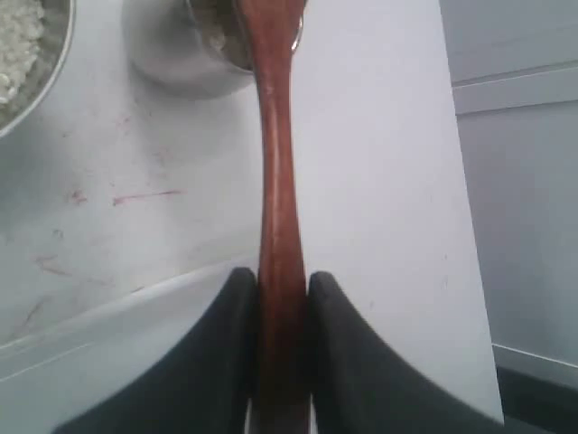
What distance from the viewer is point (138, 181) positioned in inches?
9.93

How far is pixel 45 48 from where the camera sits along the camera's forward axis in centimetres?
16.7

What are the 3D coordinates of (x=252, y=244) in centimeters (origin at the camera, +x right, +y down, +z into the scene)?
(-2.4, 3.2, 30.3)

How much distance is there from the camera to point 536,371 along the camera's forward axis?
974mm

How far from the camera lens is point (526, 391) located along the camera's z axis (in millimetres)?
1000

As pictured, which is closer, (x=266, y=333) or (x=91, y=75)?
(x=266, y=333)

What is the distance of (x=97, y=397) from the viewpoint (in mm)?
232

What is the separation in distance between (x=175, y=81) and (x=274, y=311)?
17.4cm

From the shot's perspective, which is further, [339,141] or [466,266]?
[466,266]

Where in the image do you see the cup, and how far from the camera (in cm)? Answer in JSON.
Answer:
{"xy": [194, 54], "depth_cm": 21.0}

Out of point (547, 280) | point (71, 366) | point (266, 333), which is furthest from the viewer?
point (547, 280)

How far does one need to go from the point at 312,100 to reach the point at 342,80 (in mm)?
44

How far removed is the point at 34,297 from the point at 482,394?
47.8 cm

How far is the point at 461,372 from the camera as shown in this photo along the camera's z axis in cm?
47.6

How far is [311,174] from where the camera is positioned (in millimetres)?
345

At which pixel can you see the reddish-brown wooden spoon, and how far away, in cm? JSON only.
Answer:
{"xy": [275, 181], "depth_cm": 10.6}

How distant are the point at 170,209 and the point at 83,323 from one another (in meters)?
0.075

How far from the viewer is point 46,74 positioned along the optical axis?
16.3 cm

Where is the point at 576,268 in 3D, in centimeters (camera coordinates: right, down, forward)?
(54.6, 13.4, 85.0)
